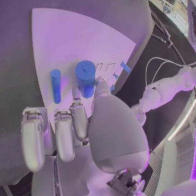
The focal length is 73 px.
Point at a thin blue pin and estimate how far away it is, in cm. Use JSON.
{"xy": [56, 85], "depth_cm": 9.4}
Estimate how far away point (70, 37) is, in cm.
7.9
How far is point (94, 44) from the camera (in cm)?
11.6
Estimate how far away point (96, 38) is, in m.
0.112
